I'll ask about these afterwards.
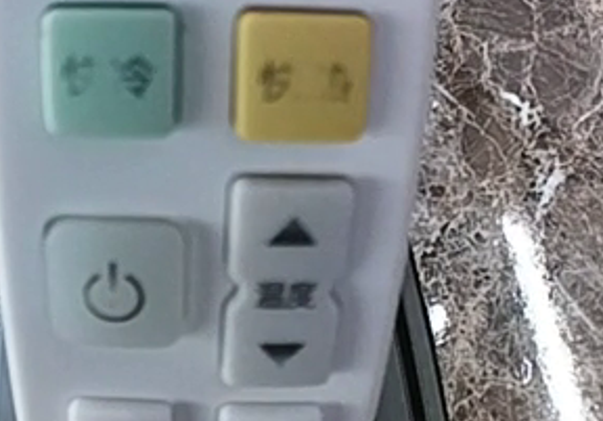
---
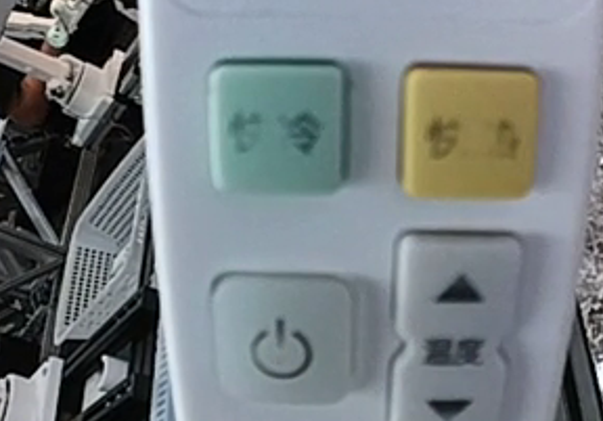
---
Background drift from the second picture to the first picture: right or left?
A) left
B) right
A
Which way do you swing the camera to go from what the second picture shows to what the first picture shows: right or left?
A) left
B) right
B
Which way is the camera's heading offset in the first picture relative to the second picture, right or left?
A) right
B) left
A
